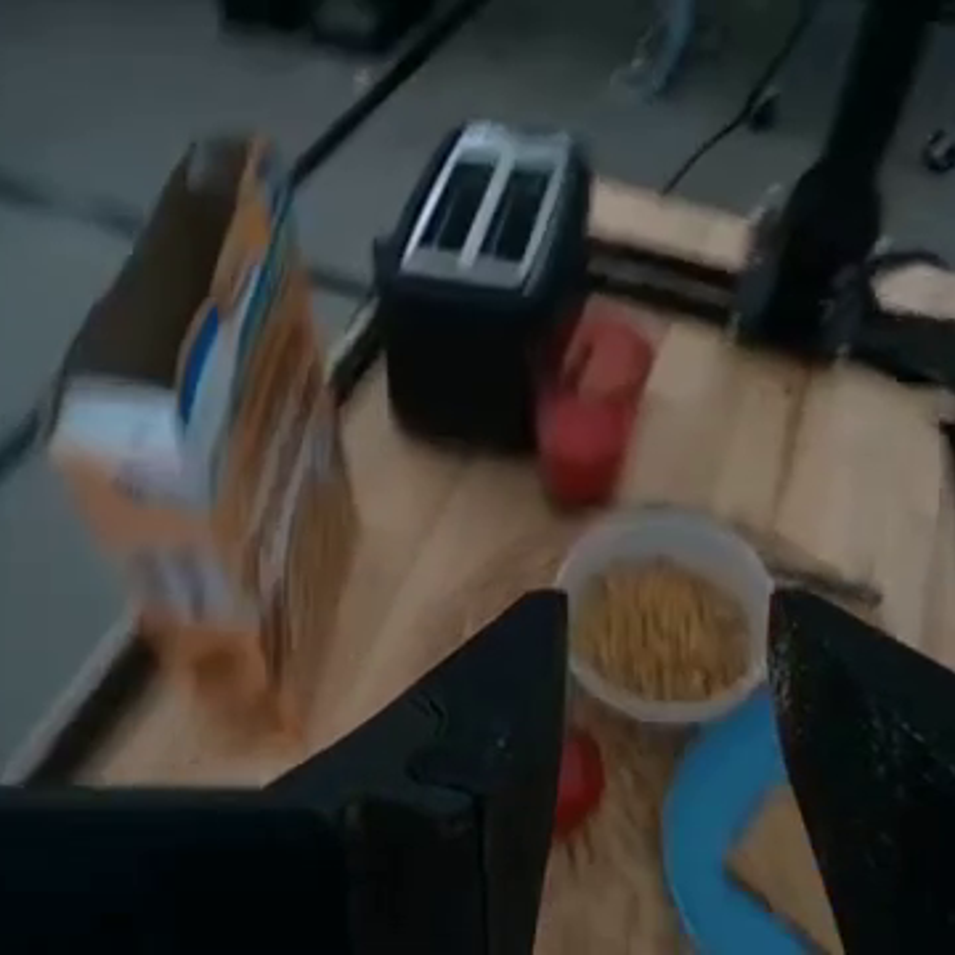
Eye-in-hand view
forward fingertip travel left to the box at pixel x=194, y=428 ... 22.6 centimetres.
the box L/R of the jaws ... Left.
